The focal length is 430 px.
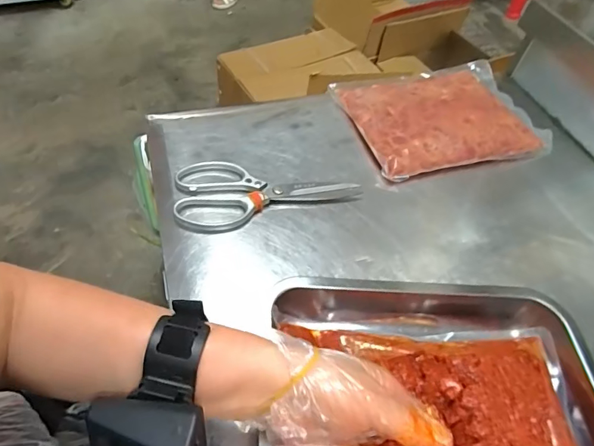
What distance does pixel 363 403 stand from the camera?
27.7 centimetres

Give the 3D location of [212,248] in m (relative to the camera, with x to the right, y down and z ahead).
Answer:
(-0.095, 0.027, 0.477)

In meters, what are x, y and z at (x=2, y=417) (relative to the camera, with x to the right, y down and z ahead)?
(-0.145, 0.095, 0.206)

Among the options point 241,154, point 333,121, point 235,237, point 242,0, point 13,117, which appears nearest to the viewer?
point 235,237

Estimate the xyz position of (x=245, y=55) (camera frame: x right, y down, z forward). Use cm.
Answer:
(-18.7, -59.7, 149.0)

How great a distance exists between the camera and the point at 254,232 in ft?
1.627

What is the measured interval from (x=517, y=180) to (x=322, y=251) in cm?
30.4

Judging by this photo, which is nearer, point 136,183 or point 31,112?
point 136,183

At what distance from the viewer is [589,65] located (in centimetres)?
66.4

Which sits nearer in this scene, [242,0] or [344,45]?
[344,45]

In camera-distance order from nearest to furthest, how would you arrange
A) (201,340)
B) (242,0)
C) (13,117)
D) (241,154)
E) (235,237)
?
(201,340) → (235,237) → (241,154) → (13,117) → (242,0)

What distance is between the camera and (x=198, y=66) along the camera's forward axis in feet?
5.705

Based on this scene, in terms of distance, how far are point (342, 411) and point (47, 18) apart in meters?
2.455

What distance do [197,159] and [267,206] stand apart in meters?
0.114

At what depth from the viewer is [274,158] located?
0.574 meters

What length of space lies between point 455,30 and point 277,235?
156.7cm

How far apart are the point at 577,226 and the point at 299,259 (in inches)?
13.69

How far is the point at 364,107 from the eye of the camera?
63.1 cm

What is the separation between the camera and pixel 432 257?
0.509m

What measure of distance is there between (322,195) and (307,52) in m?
1.128

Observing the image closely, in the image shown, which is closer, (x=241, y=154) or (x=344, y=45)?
(x=241, y=154)

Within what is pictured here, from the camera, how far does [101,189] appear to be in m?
1.388

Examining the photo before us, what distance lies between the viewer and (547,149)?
0.646 m
